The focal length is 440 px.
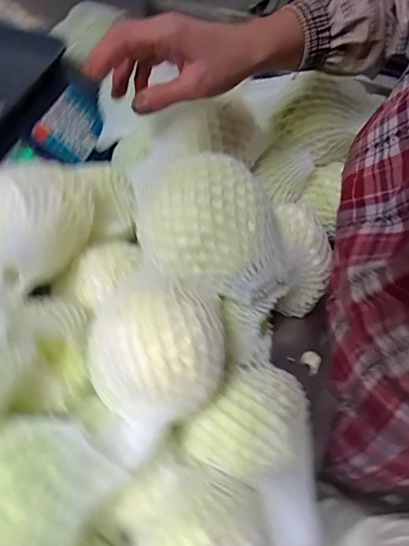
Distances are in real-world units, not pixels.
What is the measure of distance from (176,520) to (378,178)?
0.308m

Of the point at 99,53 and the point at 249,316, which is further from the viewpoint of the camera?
the point at 249,316

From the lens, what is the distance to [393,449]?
0.452 metres

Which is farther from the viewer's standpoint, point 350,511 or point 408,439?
point 350,511

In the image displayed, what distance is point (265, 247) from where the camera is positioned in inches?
17.13

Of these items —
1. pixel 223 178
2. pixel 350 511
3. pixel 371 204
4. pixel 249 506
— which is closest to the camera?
pixel 371 204

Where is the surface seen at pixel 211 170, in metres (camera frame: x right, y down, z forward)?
(0.007, -0.099, 0.423)

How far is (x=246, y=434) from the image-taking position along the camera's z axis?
15.62 inches

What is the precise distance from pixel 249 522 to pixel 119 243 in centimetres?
31.5

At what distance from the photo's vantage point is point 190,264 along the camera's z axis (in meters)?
0.413

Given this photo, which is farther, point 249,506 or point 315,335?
point 315,335

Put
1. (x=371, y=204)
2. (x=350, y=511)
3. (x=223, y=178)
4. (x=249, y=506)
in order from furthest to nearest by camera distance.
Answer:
1. (x=350, y=511)
2. (x=223, y=178)
3. (x=249, y=506)
4. (x=371, y=204)

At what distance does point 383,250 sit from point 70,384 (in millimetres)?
284

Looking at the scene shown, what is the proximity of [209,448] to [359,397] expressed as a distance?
168mm

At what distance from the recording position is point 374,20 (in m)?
0.388

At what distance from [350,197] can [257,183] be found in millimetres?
126

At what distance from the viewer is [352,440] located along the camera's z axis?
506 mm

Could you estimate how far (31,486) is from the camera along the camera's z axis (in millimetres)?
299

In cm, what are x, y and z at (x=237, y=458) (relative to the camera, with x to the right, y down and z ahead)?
(3.0, 16.6, 39.1)

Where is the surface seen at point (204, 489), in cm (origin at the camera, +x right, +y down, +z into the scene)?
(0.0, 18.2, 36.7)

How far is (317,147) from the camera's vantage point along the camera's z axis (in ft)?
1.770

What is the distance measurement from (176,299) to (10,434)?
0.539 ft

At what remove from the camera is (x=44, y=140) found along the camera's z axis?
2.040 feet
